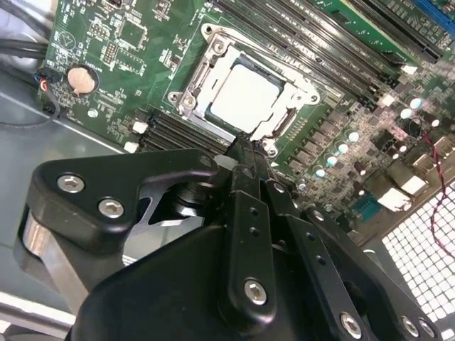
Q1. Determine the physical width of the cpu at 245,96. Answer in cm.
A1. 4.3 cm

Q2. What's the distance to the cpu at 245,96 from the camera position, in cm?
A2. 21.1 cm

